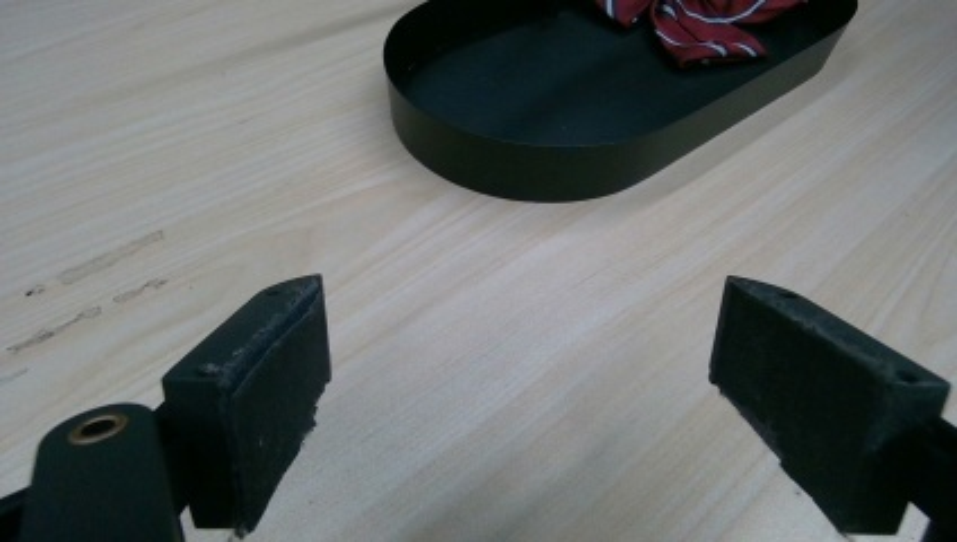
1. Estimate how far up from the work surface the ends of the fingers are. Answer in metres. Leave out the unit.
0.059
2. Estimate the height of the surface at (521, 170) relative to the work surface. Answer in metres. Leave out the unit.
0.016
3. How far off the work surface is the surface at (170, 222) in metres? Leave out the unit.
0.000
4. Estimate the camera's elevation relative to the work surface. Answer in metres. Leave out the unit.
0.153
